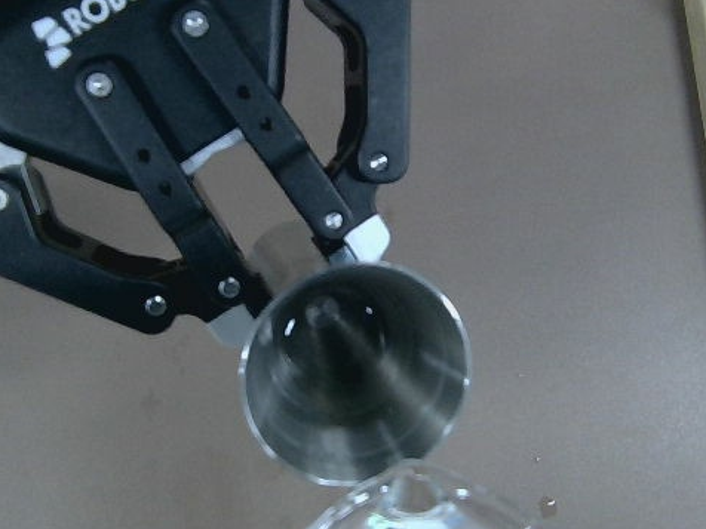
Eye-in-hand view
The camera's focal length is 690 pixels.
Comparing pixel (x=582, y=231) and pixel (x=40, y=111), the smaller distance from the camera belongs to pixel (x=40, y=111).
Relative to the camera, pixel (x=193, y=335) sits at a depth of 380 mm.
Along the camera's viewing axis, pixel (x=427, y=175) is 402 mm out.
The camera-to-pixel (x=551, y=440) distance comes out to 404 mm.
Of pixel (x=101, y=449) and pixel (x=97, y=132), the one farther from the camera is pixel (x=101, y=449).
